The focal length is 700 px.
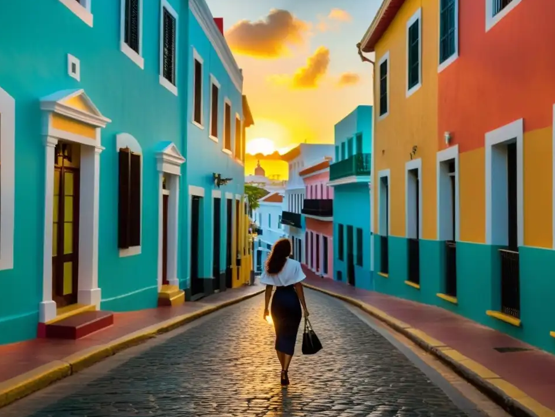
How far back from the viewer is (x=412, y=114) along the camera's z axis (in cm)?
1613

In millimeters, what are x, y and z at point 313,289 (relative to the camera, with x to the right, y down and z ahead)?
(1416, 3185, 27504)

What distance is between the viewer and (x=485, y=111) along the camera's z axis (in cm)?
1101

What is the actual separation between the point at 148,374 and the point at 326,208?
29.8 meters

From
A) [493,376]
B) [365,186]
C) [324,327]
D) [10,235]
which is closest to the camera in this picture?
[493,376]

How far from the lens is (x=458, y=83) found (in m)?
12.4

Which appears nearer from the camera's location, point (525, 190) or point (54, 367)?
point (54, 367)

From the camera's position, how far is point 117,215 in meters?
12.1

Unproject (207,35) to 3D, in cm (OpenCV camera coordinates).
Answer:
(-194, -478, 1931)

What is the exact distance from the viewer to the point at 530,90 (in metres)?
9.06

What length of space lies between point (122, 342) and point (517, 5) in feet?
22.7

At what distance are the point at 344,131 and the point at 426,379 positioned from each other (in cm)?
2726

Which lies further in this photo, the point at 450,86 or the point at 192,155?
the point at 192,155

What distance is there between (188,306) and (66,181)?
188 inches

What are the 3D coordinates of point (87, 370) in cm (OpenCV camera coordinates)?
(-209, 178, 771)

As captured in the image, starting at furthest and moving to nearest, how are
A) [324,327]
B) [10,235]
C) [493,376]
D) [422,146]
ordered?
1. [422,146]
2. [324,327]
3. [10,235]
4. [493,376]

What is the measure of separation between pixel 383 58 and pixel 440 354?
1263 centimetres

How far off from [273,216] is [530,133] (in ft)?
199

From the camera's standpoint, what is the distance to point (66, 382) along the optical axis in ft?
23.2

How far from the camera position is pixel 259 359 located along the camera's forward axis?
8498mm

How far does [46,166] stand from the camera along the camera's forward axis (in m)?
9.07

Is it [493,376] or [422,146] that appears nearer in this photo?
[493,376]

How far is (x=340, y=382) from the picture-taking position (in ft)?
23.5
